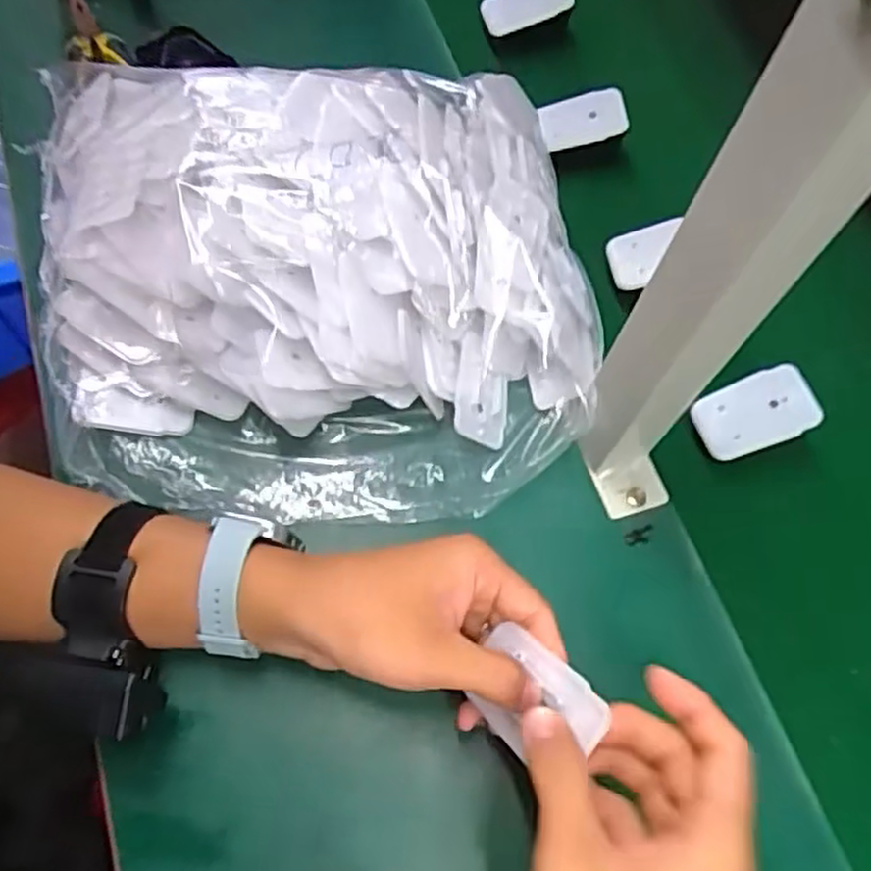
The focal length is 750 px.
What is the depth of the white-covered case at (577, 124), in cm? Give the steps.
Opposite edges: (542, 132), (625, 109)
True span ≈ 6.5 cm
Span in the image = √((625 - 542)² + (132 - 109)²) = 86 px
Distance from the camera = focal length · true span / span in the image = 750 · 6.5 / 86 = 56.7 cm
